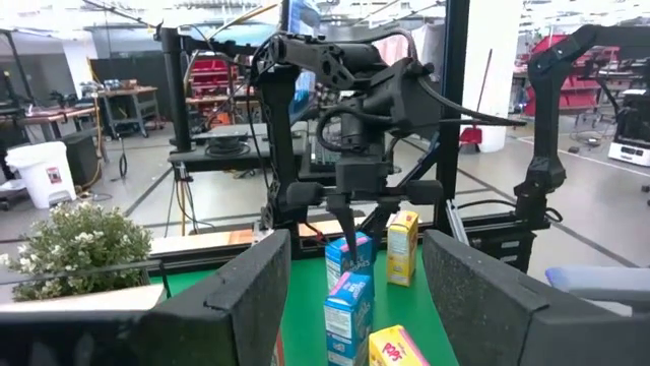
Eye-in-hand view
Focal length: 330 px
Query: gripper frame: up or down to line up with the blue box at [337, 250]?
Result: down
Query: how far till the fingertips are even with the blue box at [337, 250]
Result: 35.9 centimetres
